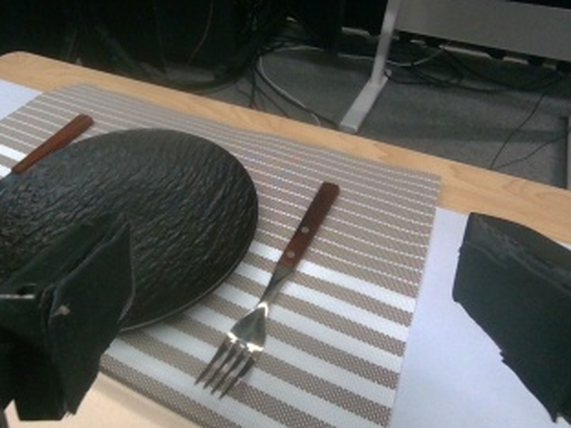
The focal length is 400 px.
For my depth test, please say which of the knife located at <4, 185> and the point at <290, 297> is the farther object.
I think the knife located at <4, 185>.

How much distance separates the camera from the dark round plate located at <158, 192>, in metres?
Close to 0.330 m.

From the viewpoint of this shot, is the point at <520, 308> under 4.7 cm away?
no

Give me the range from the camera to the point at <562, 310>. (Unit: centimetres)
Depth: 7.1 cm.

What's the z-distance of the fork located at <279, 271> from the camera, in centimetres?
It's 28.9 cm away.

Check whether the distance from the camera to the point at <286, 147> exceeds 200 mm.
yes

